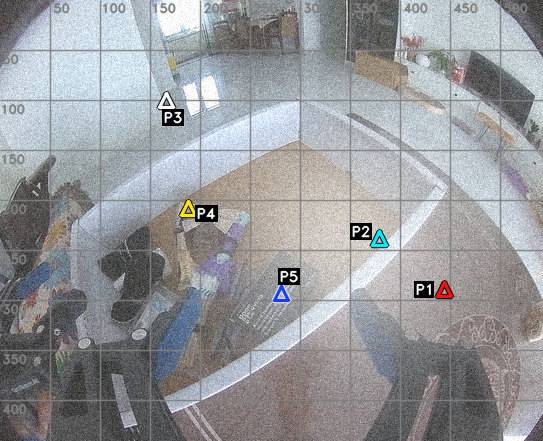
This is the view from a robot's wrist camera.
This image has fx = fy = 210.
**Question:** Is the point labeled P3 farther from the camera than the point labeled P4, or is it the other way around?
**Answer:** The point labeled P3.

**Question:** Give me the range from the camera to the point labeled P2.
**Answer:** 11.6 inches.

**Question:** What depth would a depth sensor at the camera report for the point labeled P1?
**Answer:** 9.0 inches.

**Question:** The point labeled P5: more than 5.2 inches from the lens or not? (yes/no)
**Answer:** Yes.

